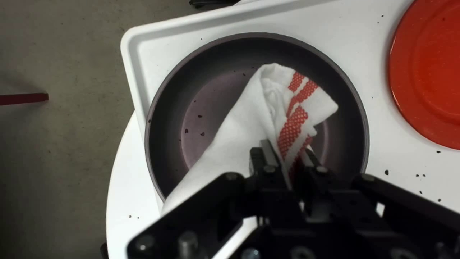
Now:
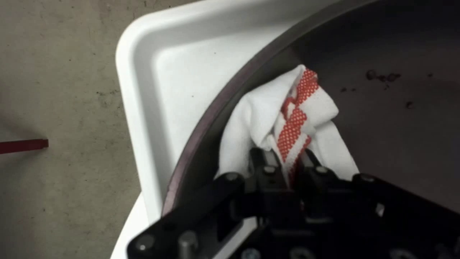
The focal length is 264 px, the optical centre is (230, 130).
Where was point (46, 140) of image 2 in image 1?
[46, 94]
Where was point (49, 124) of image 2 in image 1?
[48, 80]
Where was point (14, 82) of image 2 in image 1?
[13, 42]
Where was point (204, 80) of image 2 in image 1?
[162, 59]
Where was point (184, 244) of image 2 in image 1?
on the gripper
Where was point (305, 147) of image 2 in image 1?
moved
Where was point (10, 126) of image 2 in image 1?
[13, 81]
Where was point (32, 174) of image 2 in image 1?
[36, 122]
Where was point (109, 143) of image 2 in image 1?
[101, 97]
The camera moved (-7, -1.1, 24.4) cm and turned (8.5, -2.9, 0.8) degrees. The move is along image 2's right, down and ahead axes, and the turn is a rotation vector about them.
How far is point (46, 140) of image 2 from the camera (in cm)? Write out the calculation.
In image 1: (46, 94)
Lens distortion: small
Without the rotation = (46, 94) rotated by (-8.5, 2.9, -0.8) degrees = (66, 136)
Parallax in x = 66 - 46 = 20 px
Pixels from centre = 66 - 230 = -164 px
Depth = (focal length * move right - pixels from centre * move ahead) / parallax = (264 * (-7) - (-164) * 24.4) / 20 = (-1848 - (-4001.6)) / 20 = 2153.6 / 20 = 107.7 cm
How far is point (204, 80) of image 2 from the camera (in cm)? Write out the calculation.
In image 1: (162, 59)
Lens distortion: small
Without the rotation = (162, 59) rotated by (-8.5, 2.9, -0.8) degrees = (177, 101)
Parallax in x = 177 - 204 = -27 px
Pixels from centre = 177 - 230 = -53 px
Depth = (focal length * move right - pixels from centre * move ahead) / parallax = (264 * (-7) - (-53) * 24.4) / (-27) = (-1848 - (-1293.2)) / (-27) = -554.8 / (-27) = 20.5 cm
